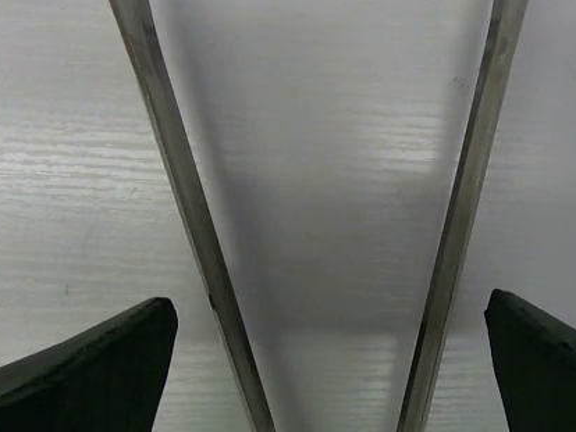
Give me the depth of the surface at (x=49, y=118). A rough figure will do. Answer: Around 17 cm
distance from the surface at (x=419, y=404) to the surface at (x=110, y=427)? A rough figure will do. Answer: Around 10 cm
So how far away from us is the surface at (x=419, y=404) in this picture? A rough figure will do. Answer: Around 18 cm
quick q: the surface at (x=110, y=427) farther from cam than the surface at (x=354, y=397)? Answer yes or no. Answer: No
What distance is the surface at (x=106, y=172) from the camera at? A rough figure will do. Answer: Around 17 cm
Can you tell how far the surface at (x=13, y=327) is from the camera? A rough figure will do. Answer: Around 18 cm
